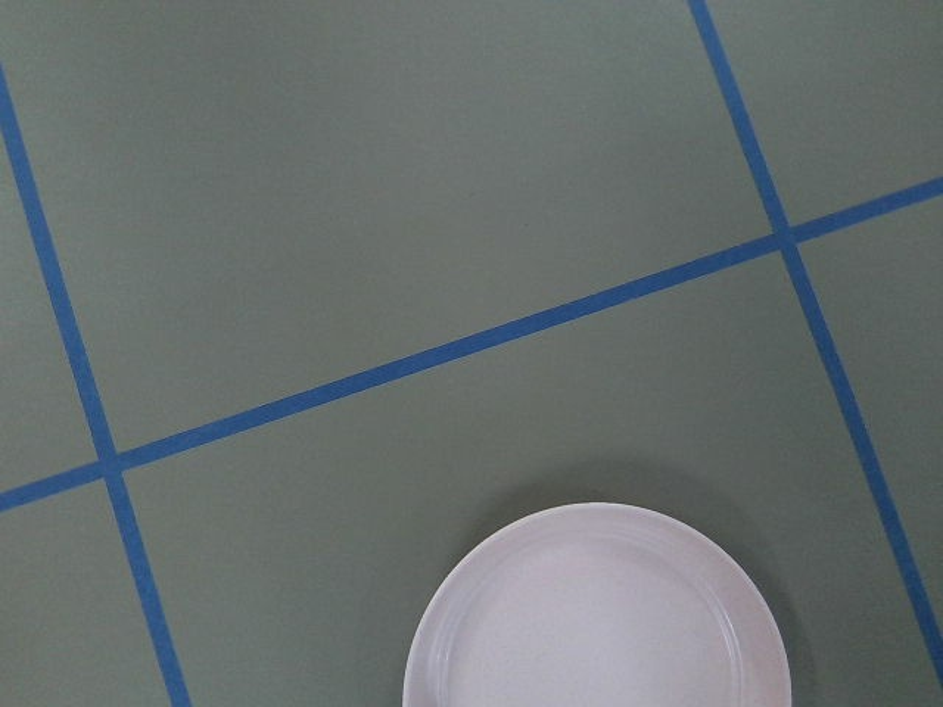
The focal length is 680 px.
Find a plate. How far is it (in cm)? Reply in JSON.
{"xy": [591, 604], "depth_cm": 37.8}
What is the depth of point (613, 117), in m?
0.402
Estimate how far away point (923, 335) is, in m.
0.396
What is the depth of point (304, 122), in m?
0.398
